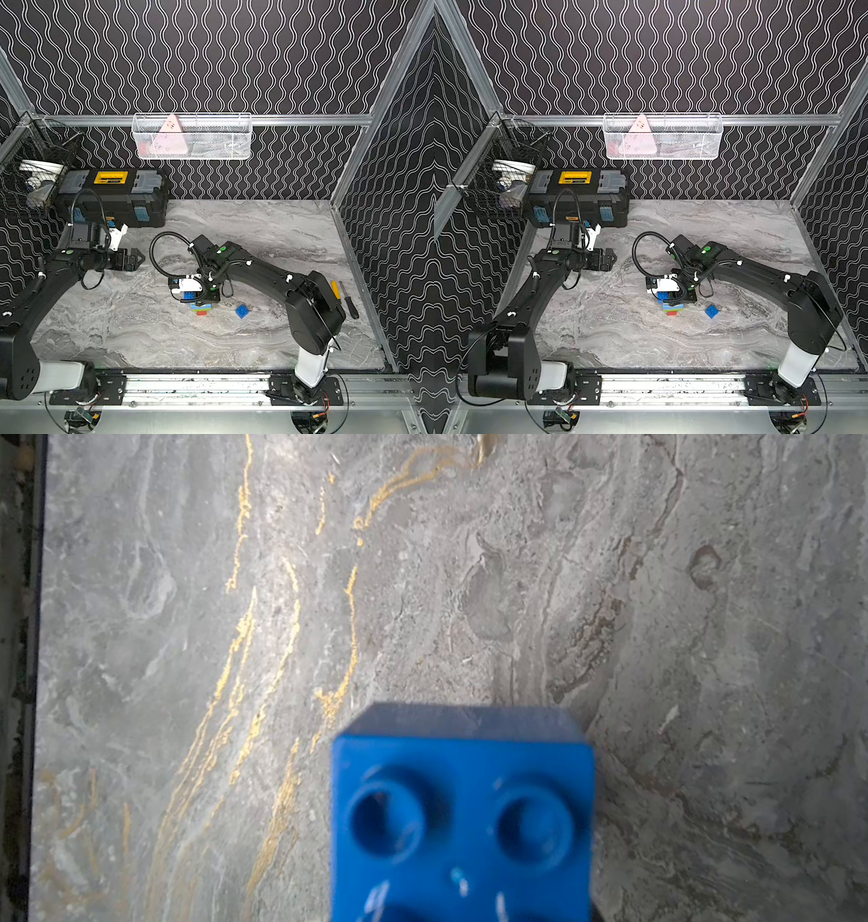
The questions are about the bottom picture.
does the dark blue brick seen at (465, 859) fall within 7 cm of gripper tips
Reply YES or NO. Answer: YES.
